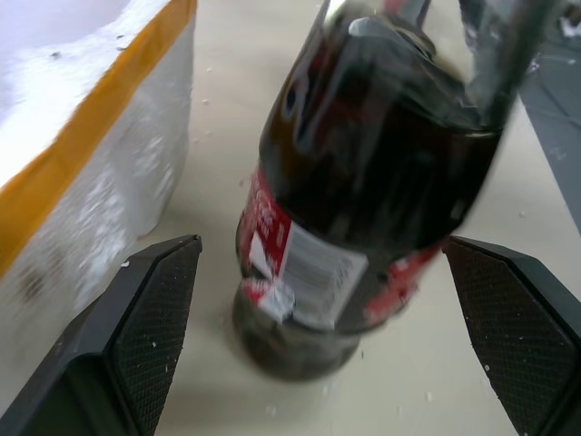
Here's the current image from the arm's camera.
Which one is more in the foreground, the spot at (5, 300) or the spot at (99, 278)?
the spot at (5, 300)

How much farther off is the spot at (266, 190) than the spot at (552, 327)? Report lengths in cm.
approximately 2.8 centimetres

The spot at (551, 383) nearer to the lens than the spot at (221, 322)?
yes

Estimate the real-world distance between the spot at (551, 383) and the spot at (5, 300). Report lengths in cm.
approximately 11.1 centimetres

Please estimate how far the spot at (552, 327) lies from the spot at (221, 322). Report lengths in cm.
approximately 13.3 centimetres

